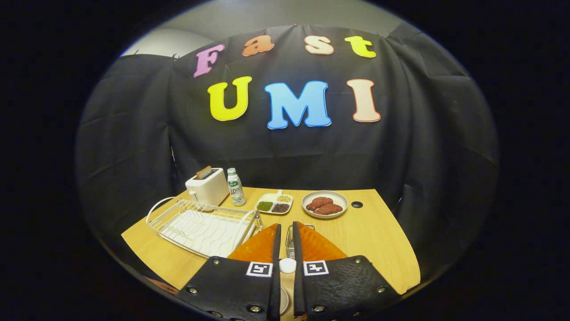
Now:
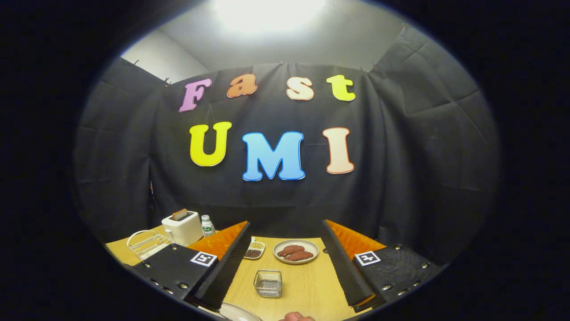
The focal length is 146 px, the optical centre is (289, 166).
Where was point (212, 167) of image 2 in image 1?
[234, 120]
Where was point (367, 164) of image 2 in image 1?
[393, 116]
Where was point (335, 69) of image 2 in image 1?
[352, 31]
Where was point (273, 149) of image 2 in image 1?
[297, 96]
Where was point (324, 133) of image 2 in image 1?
[348, 83]
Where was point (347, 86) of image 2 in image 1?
[366, 46]
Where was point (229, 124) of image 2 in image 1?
[249, 78]
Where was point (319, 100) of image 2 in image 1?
[340, 55]
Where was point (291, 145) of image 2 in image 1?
[316, 92]
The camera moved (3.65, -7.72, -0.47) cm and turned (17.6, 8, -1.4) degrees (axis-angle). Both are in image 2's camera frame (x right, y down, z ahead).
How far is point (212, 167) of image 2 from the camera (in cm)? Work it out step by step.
Match in image 1: (234, 120)
Lens distortion: too large to triangulate
Depth by eye ≈ 77.8 cm
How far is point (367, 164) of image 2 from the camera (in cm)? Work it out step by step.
Match in image 1: (393, 116)
Lens distortion: too large to triangulate
Depth by eye ≈ 78.5 cm
